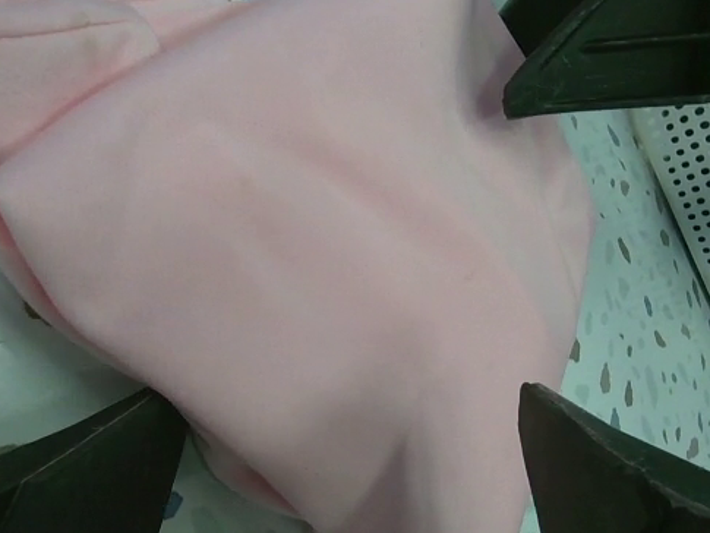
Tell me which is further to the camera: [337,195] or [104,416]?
[337,195]

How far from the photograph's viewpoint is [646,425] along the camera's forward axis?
0.350 m

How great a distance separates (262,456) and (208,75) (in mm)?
99

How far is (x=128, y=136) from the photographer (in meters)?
0.135

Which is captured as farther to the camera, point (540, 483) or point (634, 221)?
point (634, 221)

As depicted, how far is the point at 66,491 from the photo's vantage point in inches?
3.56

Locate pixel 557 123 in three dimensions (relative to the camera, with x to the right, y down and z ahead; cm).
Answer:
(10.3, -7.3, 29.0)

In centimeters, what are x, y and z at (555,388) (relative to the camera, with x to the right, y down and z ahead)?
(8.3, 5.1, 23.0)

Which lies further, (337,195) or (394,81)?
(394,81)

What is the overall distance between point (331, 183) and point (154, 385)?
76 mm

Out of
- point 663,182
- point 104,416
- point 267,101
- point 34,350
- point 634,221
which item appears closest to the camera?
point 104,416

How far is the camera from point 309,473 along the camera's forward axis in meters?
0.145

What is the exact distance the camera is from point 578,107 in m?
0.223

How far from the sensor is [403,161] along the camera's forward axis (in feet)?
0.630

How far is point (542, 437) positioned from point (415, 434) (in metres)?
0.051

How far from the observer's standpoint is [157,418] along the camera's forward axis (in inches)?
5.03

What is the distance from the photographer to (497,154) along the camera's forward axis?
0.779 feet

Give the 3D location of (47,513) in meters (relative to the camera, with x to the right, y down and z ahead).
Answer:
(-0.046, 0.037, 0.085)

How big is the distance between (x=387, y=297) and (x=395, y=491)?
56mm

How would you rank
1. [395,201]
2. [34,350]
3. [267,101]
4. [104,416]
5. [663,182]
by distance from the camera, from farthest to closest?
[663,182] → [395,201] → [267,101] → [34,350] → [104,416]

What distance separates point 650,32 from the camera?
0.215m

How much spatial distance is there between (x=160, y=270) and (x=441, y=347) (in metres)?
0.091

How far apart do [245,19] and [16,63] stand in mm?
64
